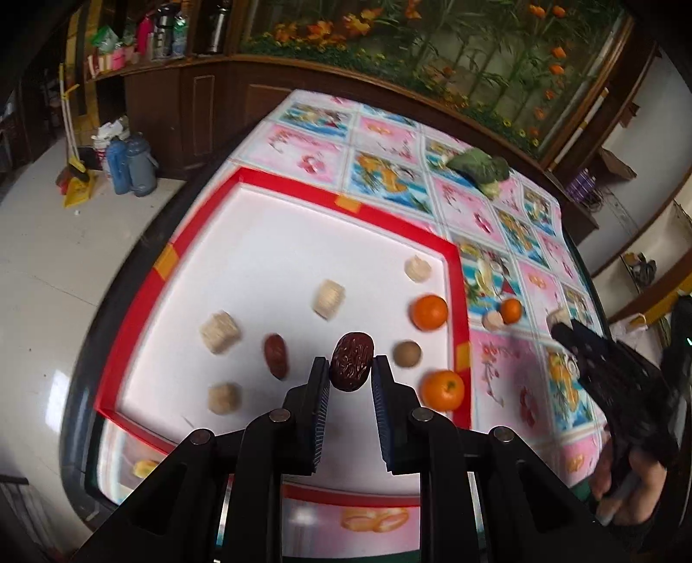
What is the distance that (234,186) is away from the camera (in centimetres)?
24.9

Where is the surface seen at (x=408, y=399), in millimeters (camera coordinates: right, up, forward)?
(20, -35, 83)

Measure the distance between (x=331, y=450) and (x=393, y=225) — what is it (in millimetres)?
225

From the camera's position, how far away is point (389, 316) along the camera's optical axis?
0.234 m

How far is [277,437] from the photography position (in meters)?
0.066

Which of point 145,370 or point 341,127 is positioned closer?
point 145,370

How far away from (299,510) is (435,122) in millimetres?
1420

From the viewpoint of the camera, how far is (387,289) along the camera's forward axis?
24.9cm

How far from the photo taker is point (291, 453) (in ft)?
0.206

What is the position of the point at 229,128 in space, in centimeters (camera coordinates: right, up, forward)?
(-65.0, 89.7, 111.3)

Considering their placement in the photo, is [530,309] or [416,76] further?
[416,76]

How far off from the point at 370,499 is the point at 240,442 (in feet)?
0.419

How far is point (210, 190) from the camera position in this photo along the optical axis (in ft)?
0.807

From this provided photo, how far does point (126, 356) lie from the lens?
5.30 inches

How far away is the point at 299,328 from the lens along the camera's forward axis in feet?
0.661

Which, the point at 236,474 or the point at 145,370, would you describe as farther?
the point at 145,370

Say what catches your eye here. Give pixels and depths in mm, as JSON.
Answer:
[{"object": "green broccoli", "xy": [478, 167], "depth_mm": 443}, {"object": "brown round fruit", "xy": [407, 354], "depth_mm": 200}, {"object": "dark red date", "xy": [351, 362], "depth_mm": 114}]
